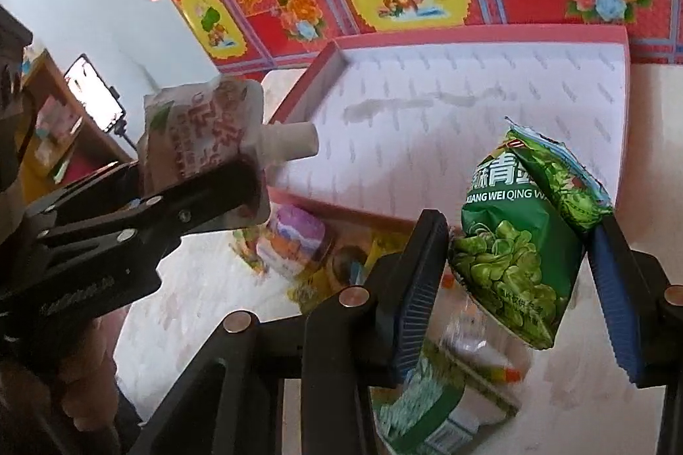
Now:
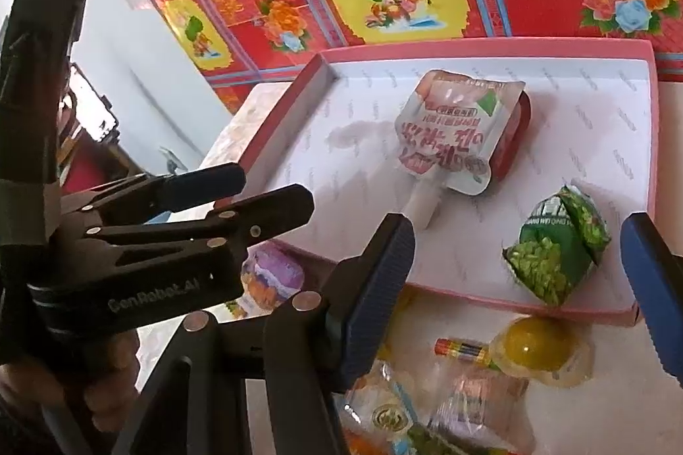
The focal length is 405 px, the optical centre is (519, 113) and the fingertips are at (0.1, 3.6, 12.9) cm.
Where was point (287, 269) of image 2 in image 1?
[309, 224]
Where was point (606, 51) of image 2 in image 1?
[587, 36]
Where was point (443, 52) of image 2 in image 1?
[446, 38]
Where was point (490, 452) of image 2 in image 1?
[490, 369]
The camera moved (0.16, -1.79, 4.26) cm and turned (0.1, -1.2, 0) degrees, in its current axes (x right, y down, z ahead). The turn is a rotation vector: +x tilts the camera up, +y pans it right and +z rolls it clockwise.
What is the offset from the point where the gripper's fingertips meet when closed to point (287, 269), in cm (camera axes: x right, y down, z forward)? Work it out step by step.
Match in image 1: (309, 224)
Lens distortion: too large to triangulate
Estimated depth ≈ 19.9 cm
Right of the camera ≈ -13.8 cm
Down from the camera ≈ 9.3 cm
From the fingertips = (right, down, depth) − fingertips = (-13.8, 9.3, 19.9) − (0.1, 3.6, 12.9) = (-13.9, 5.7, 7.0) cm
Between the fingers? no
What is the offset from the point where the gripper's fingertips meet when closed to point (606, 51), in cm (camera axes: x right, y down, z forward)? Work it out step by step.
Match in image 1: (587, 36)
Lens distortion: small
With the camera's turn undone = (587, 36) rotated by (-0.1, 1.2, 0) degrees = (596, 36)
Parallax in y = 36 − 51 = -15 px
Pixels from centre = 36 − 113 = -77 px
Depth = (focal length × move down − pixels from centre × move ahead) ÷ parallax = (405 × (-1.79) − (-77) × 4.26) ÷ (-15) = (-724.95 − (-328.02)) ÷ (-15) = -396.93 ÷ (-15) = 26.5 cm
Right of the camera ≈ 5.8 cm
Down from the camera ≈ -4.2 cm
From the fingertips = (right, down, depth) − fingertips = (5.8, -4.2, 26.5) − (0.1, 3.6, 12.9) = (5.7, -7.8, 13.6) cm
Between the fingers? no
